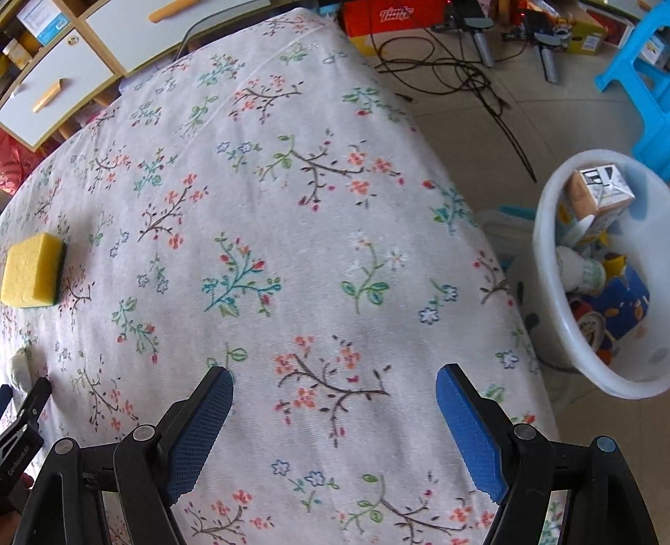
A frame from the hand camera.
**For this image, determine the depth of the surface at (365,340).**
Around 137 mm.

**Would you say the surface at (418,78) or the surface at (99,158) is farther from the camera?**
The surface at (418,78).

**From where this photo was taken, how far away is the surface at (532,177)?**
Around 425 mm.

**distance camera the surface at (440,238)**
Around 143 mm.

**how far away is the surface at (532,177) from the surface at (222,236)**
Around 546 mm.

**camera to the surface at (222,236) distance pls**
Around 162 mm.

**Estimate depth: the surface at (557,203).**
Around 152 mm.

